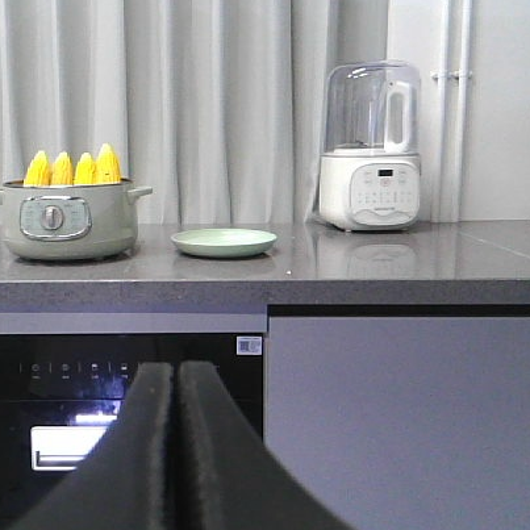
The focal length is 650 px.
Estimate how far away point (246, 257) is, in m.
1.172
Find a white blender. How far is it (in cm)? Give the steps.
Pixel: (368, 183)
Opposite edges: (369, 63), (369, 229)
Size in pixels = 229 − 63 = 166 px
True size ≈ 35.6 cm
Distance from the camera = focal length × true size / size in pixels = 650 × 35.6 / 166 = 139.4 cm
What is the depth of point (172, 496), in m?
0.101
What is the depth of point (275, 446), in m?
1.055
